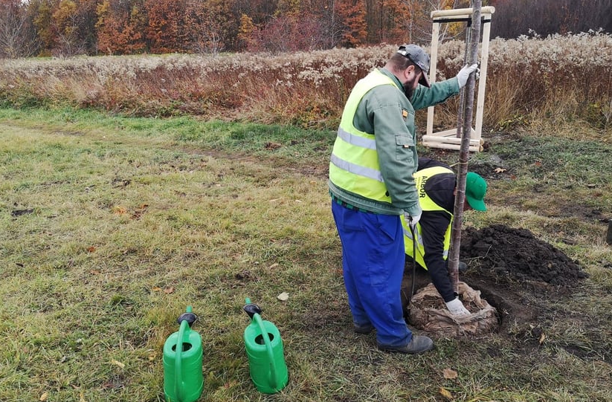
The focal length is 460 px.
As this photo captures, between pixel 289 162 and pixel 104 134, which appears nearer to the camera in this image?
pixel 289 162

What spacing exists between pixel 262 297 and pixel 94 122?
9.87m

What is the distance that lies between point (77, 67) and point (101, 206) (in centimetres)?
1314

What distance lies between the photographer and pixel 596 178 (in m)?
6.13

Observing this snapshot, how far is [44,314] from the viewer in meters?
3.48

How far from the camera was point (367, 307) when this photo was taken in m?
2.89

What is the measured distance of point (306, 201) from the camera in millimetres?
5871

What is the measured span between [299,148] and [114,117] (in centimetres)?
635

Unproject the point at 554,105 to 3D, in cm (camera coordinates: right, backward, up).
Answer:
(446, -827, 172)

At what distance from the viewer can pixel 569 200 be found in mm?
5674

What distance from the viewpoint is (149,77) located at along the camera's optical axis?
14.0m

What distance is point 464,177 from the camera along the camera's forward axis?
2.87m

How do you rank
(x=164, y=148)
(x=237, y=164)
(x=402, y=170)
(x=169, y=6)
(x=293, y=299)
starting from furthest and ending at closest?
(x=169, y=6), (x=164, y=148), (x=237, y=164), (x=293, y=299), (x=402, y=170)

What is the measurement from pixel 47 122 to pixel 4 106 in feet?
14.5

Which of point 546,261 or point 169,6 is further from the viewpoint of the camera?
point 169,6

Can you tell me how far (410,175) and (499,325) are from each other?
4.87 feet

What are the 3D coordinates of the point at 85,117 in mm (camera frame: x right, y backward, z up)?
(-5917, -12453, 2240)

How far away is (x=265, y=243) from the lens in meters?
4.70

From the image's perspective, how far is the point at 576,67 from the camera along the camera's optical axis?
27.1 feet

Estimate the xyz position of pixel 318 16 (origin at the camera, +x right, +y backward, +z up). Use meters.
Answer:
(0.80, -29.32, 11.71)

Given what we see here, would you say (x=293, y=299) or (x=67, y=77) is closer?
(x=293, y=299)

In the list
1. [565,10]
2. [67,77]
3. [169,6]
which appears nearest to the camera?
[67,77]

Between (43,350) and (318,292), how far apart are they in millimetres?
1993
